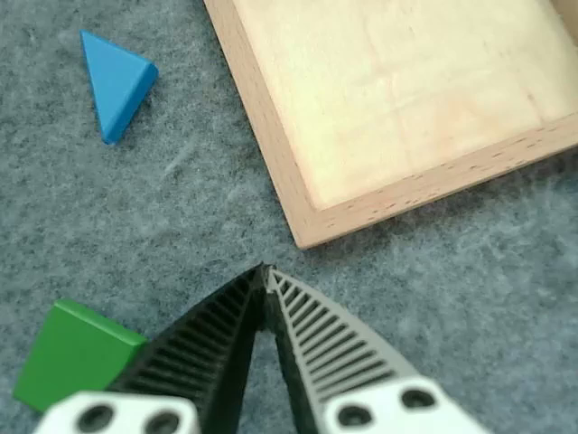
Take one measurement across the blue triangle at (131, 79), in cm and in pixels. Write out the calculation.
True size ≈ 2.4 cm
Edges: (91, 88), (158, 74)
Size in the image = sqrt((158 - 91)^2 + (88 - 74)^2) = 68 px
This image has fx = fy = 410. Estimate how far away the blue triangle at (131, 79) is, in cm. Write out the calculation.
Distance from the camera = focal length * true size / size in the image = 410 * 2.4 / 68 = 14.5 cm
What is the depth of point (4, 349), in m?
0.15
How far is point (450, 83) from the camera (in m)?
0.14
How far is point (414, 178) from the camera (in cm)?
12.9
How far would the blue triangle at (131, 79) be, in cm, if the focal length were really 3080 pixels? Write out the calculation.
Distance from the camera = focal length * true size / size in the image = 3080 * 2.4 / 68 = 108.7 cm
